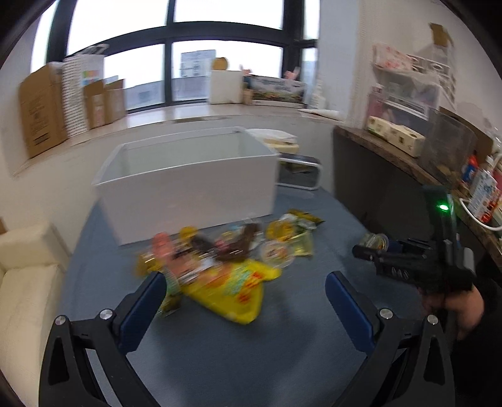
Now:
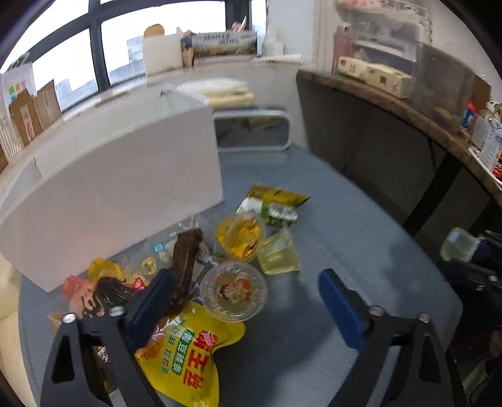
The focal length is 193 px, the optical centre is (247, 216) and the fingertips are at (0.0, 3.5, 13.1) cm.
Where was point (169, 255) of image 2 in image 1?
[242, 232]
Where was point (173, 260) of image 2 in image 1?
[242, 236]
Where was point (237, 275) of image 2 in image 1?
[278, 247]
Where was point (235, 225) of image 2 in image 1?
[280, 225]
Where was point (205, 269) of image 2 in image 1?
[259, 244]
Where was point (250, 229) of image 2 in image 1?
[288, 228]
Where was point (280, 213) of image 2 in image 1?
[305, 225]
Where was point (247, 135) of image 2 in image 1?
[289, 175]
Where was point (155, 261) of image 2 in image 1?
[232, 233]
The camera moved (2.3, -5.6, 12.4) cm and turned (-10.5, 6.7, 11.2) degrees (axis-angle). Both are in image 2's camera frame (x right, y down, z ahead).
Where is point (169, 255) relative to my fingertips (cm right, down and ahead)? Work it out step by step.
In image 1: (242, 232)
Lens distortion: small
Without the rotation = (242, 232) rotated by (10.5, -6.7, -11.2) degrees = (219, 200)
Shift in y = 200 - 255 = -55 px
Pixels from centre = 200 - 216 = -16 px
Depth = (focal length * move down - pixels from centre * move ahead) / shift = (193 * (-5.6) - (-16) * 12.4) / (-55) = (-1080.8 - (-198.4)) / (-55) = -882.4 / (-55) = 16.0 cm
Right of the camera ≈ -6.9 cm
Down from the camera ≈ 3.4 cm
Offset = (right, down, depth) - fingertips = (-6.9, 3.4, 16.0) - (0.0, 3.5, 13.1) = (-6.9, -0.1, 2.9) cm
Between the fingers? no
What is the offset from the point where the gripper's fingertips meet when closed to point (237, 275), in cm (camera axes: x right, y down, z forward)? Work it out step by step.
In image 1: (278, 247)
Lens distortion: small
Without the rotation = (278, 247) rotated by (10.5, -6.7, -11.2) degrees = (257, 207)
Shift in y = 207 - 275 = -68 px
Pixels from centre = 207 - 216 = -9 px
Depth = (focal length * move down - pixels from centre * move ahead) / shift = (193 * (-5.6) - (-9) * 12.4) / (-68) = (-1080.8 - (-111.6)) / (-68) = -969.2 / (-68) = 14.3 cm
Right of the camera ≈ -0.8 cm
Down from the camera ≈ 4.5 cm
Offset = (right, down, depth) - fingertips = (-0.8, 4.5, 14.3) - (0.0, 3.5, 13.1) = (-0.8, 1.0, 1.2) cm
Between the fingers? maybe
